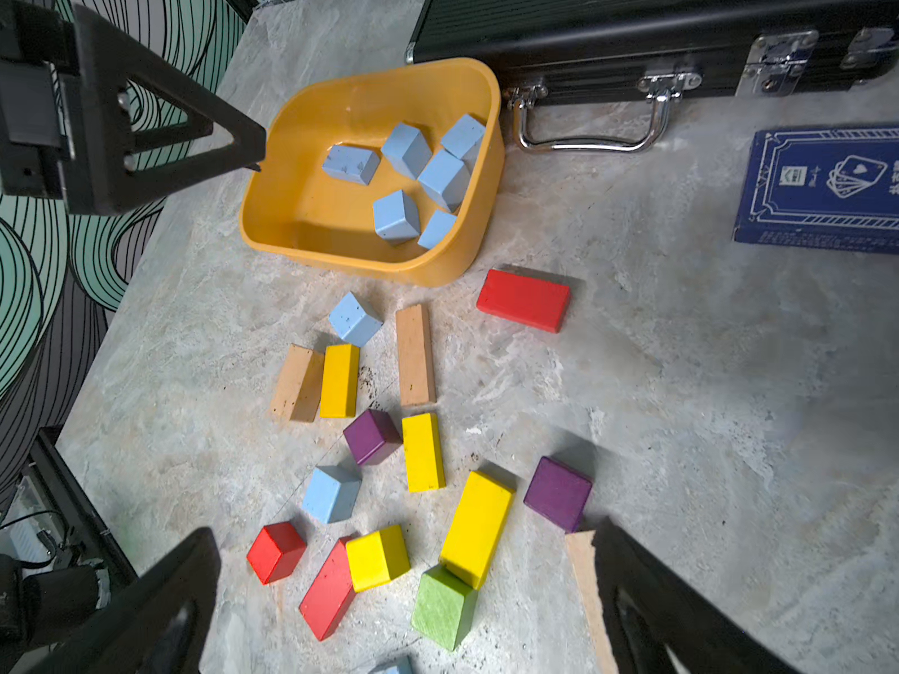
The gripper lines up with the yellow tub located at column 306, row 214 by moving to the left.
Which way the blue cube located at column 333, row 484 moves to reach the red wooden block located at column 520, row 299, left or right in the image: right.
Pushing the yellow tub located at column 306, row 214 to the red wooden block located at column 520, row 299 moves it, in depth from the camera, closer
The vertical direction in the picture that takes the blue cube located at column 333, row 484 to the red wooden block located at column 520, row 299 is up.
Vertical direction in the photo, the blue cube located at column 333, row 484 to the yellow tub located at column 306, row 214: up.
